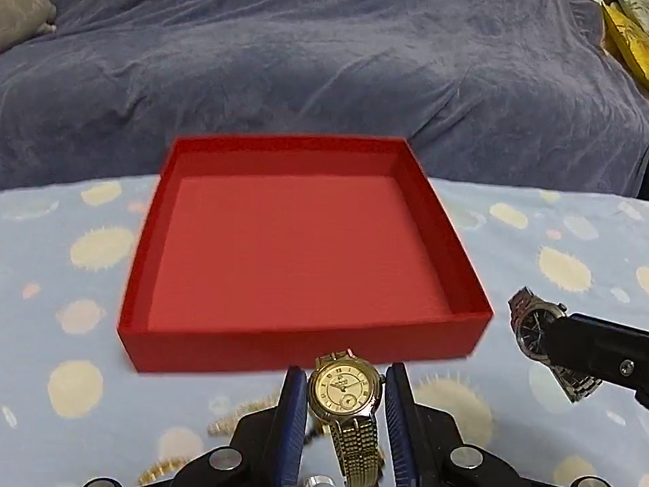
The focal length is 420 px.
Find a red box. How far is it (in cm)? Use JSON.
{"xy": [278, 253], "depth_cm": 35.3}
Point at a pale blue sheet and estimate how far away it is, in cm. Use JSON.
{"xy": [3, 393], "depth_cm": 21.4}
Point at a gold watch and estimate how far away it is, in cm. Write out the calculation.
Location: (345, 384)
Opposite edges: (316, 418), (376, 420)
Apparent size = √((376 - 316)² + (420 - 418)²) = 60 px
Actual size ≈ 1.7 cm
Distance = focal length · actual size / apparent size = 420 · 1.7 / 60 = 11.9 cm
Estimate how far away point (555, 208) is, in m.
0.477
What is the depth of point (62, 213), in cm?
35.0
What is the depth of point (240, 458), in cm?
7.9
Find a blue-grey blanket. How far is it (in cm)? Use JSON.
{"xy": [218, 6], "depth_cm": 90.8}
